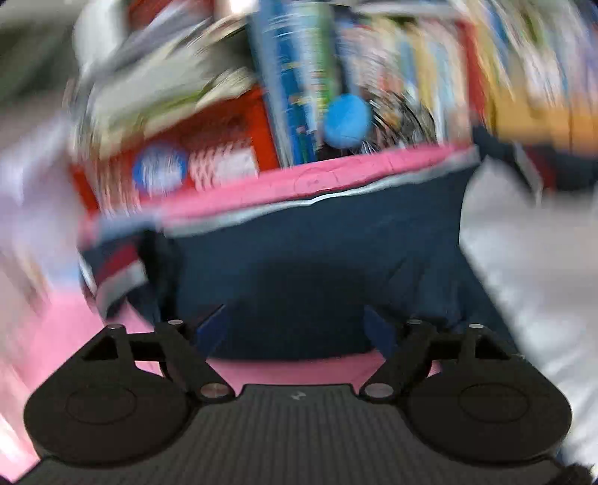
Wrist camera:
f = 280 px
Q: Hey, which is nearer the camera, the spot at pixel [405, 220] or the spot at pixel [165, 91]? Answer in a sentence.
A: In the depth comparison of the spot at pixel [405, 220] and the spot at pixel [165, 91], the closer one is the spot at pixel [405, 220].
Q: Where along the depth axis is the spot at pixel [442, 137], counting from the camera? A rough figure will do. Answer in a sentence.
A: The spot at pixel [442, 137] has a depth from the camera of 41 cm.
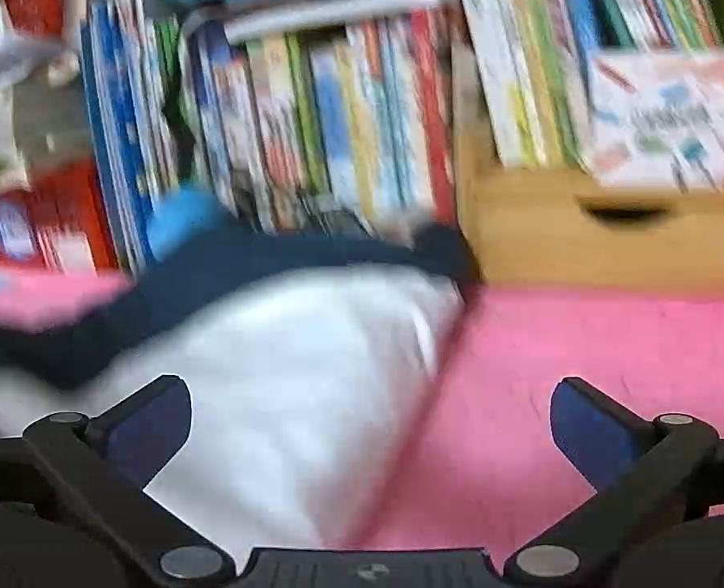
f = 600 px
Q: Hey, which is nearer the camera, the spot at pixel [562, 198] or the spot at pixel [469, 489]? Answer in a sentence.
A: In the depth comparison of the spot at pixel [562, 198] and the spot at pixel [469, 489], the closer one is the spot at pixel [469, 489].
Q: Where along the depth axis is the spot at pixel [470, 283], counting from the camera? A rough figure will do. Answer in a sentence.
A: The spot at pixel [470, 283] has a depth from the camera of 45 cm.
